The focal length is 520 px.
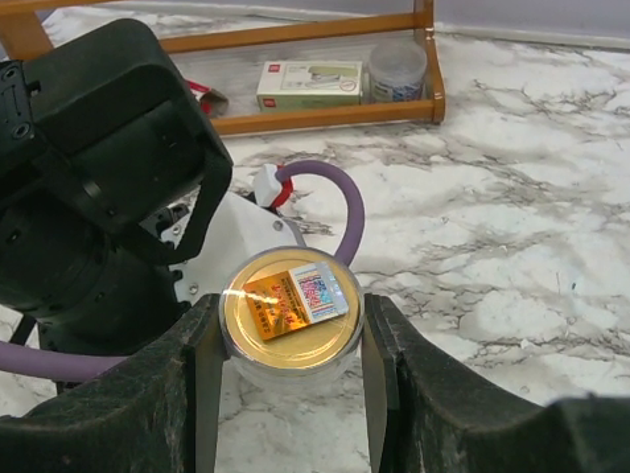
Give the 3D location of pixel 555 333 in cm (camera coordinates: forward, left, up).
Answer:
(39.9, -18.7, -7.5)

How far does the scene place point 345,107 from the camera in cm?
54.1

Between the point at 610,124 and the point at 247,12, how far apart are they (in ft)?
1.591

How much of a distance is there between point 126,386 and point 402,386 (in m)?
0.048

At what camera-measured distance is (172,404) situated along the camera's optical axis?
0.091 metres

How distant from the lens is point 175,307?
0.283 metres

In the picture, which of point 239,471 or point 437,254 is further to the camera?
point 437,254

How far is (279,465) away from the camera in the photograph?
0.366 meters

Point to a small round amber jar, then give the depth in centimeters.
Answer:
[289,305], 13.8 centimeters

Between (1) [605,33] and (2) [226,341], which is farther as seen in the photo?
(1) [605,33]

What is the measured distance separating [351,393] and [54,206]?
0.260m

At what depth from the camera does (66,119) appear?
0.596 feet

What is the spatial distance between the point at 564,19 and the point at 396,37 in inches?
7.99

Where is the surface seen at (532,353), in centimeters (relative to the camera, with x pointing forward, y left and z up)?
(39.2, -16.6, -8.9)

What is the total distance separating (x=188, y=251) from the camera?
23.9cm

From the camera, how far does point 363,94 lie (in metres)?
0.553

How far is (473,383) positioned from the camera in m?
0.084

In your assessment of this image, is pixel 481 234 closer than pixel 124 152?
No
